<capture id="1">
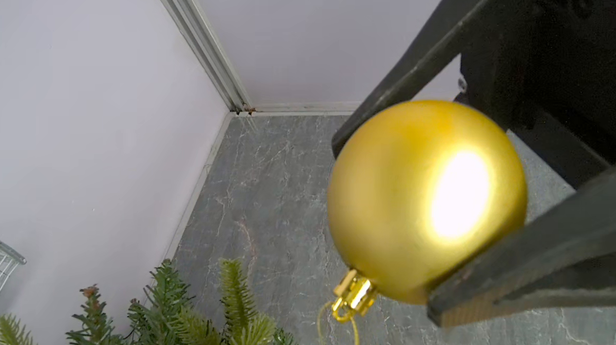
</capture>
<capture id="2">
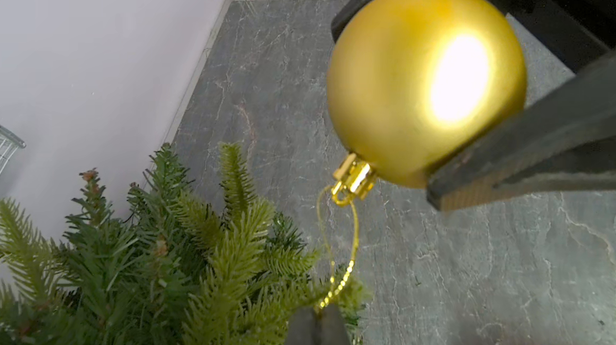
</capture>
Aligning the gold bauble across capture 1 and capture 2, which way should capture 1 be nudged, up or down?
up
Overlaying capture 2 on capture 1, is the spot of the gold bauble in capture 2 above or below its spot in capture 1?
above
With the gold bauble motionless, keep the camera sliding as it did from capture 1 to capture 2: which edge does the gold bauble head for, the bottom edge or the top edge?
the top edge
